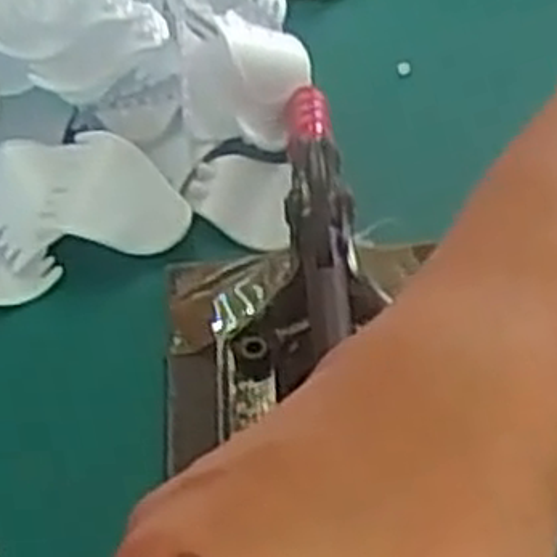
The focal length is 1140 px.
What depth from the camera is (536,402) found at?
194 millimetres

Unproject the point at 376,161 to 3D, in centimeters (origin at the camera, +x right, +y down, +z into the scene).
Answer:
(3.5, -4.1, 41.9)

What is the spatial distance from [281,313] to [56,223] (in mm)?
90

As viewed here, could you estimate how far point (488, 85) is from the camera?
17.15 inches

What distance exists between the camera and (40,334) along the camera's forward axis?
0.36 metres

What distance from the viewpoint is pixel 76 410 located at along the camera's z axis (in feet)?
1.14

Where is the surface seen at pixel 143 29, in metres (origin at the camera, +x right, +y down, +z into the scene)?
(-0.045, -0.082, 0.395)

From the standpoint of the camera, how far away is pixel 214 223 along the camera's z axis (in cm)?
38.7

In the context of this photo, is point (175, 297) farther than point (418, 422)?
Yes

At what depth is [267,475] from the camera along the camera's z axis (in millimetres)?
194

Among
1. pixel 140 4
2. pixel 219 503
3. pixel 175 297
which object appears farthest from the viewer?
pixel 140 4

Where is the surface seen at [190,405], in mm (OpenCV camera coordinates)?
(-26, 38, 339)

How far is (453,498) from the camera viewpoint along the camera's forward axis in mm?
187

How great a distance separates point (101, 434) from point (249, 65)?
0.463 ft

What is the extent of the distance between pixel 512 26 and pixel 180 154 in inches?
5.67

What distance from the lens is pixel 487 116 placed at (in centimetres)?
42.8

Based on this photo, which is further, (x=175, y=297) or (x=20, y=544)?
(x=175, y=297)

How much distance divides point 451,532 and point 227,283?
0.620 feet

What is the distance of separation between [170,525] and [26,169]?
0.22 meters

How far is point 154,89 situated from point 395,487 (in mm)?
249

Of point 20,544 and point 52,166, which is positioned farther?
point 52,166

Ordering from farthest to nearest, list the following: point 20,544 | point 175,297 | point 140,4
1. point 140,4
2. point 175,297
3. point 20,544

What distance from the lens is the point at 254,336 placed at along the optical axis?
320 mm
